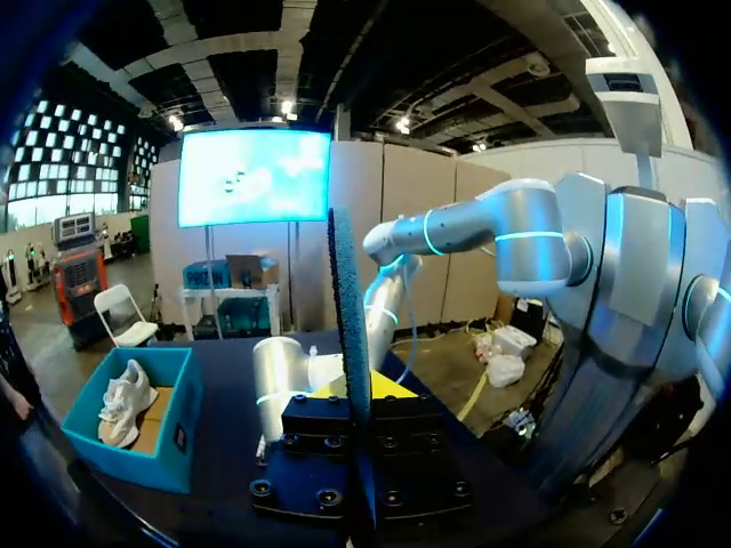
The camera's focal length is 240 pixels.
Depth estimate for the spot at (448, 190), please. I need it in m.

Roughly 2.104m from the viewpoint.

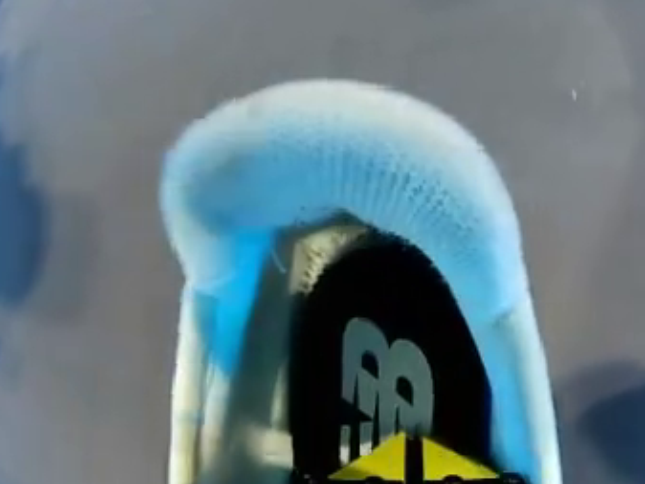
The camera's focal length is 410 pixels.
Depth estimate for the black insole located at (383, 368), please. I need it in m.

Roughly 0.111m from the viewpoint.

